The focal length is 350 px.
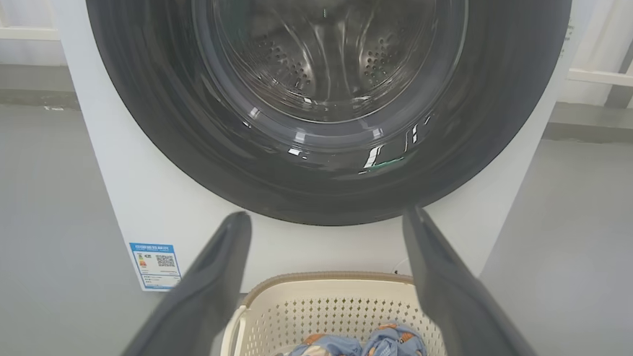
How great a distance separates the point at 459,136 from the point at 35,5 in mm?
1453

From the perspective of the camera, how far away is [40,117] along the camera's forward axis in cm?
121.7

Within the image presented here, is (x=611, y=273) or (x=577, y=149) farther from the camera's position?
(x=577, y=149)

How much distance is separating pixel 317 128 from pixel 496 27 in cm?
24.6

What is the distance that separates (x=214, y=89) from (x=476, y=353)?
0.426 m

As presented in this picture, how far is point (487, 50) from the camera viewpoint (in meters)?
0.377

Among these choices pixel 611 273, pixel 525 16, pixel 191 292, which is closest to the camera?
pixel 191 292

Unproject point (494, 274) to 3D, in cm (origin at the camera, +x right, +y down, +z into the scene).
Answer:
(37.1, 20.2, 71.7)

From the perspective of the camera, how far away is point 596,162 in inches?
45.98

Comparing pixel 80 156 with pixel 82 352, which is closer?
pixel 82 352

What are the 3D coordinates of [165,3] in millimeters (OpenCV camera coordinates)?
(-154, -178, 370)

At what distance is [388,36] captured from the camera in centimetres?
43.1

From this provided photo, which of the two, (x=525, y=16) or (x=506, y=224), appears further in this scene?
(x=506, y=224)

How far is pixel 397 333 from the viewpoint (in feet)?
1.690

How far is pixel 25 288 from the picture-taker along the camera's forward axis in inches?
25.25

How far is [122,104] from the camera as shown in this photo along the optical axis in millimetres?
435

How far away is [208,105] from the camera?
0.431m

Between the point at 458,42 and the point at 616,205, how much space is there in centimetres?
93.3

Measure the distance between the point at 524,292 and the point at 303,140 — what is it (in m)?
0.553

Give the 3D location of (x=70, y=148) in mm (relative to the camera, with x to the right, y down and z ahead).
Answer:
(-713, -85, 1061)

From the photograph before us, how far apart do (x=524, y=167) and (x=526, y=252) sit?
0.395 metres

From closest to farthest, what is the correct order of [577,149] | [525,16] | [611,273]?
1. [525,16]
2. [611,273]
3. [577,149]

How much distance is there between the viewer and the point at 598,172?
1.114 metres
